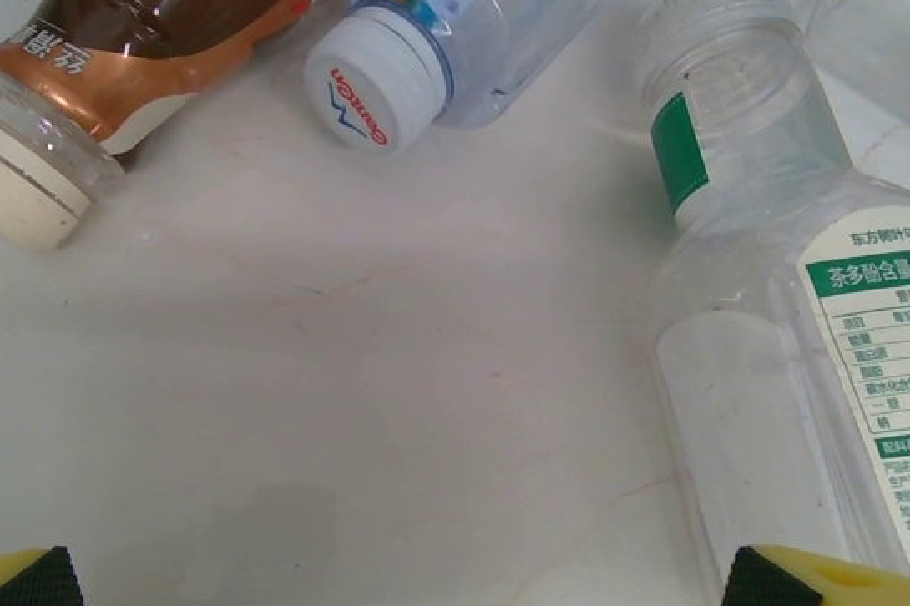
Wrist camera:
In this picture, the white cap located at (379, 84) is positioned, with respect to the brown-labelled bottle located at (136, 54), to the right.
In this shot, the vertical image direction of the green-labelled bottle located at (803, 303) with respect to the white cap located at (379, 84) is down.
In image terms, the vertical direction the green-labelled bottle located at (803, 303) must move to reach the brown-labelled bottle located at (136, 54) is up.
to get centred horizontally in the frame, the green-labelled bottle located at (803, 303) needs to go left.
